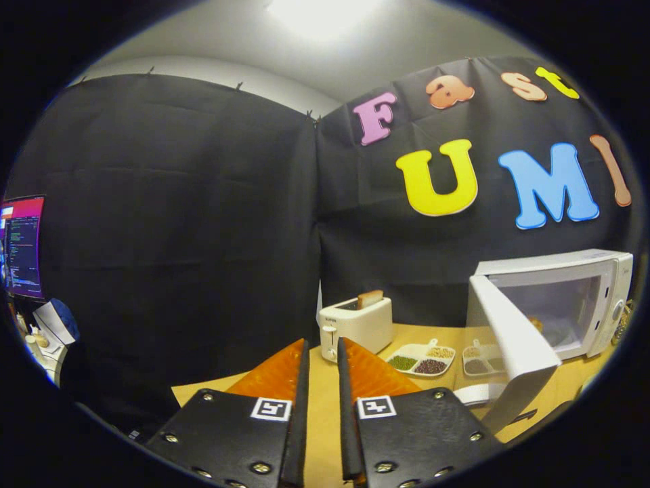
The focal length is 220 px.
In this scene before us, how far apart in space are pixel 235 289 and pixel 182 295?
0.693 feet

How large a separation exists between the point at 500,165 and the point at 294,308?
1029 millimetres

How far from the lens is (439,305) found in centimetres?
65.6

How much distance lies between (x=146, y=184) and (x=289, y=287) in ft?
2.52

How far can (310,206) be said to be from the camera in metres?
1.05

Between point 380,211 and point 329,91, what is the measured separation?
221.7 centimetres

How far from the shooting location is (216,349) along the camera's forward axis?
679 millimetres

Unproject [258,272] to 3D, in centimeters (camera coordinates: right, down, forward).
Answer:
(-26.5, 13.0, 84.8)

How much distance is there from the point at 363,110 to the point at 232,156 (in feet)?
2.36

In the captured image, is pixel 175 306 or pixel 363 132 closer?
pixel 175 306

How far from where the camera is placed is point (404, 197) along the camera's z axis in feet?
2.56

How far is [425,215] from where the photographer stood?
2.365ft

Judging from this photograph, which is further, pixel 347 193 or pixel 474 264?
pixel 347 193

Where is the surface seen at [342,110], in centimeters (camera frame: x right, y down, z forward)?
(10.4, -88.3, 106.1)

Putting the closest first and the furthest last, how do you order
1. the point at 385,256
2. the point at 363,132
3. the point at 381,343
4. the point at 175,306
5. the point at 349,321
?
the point at 349,321, the point at 381,343, the point at 175,306, the point at 385,256, the point at 363,132

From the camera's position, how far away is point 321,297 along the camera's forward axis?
1038 millimetres

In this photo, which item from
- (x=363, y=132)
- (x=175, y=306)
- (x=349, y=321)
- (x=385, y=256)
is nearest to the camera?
(x=349, y=321)

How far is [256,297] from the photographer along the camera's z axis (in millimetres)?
823

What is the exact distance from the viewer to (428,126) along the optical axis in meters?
0.71

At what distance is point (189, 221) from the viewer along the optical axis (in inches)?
27.90

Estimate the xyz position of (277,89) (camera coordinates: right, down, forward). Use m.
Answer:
(-0.452, -1.711, 1.598)

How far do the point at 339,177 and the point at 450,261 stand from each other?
66.4cm

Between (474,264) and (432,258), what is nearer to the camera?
(474,264)
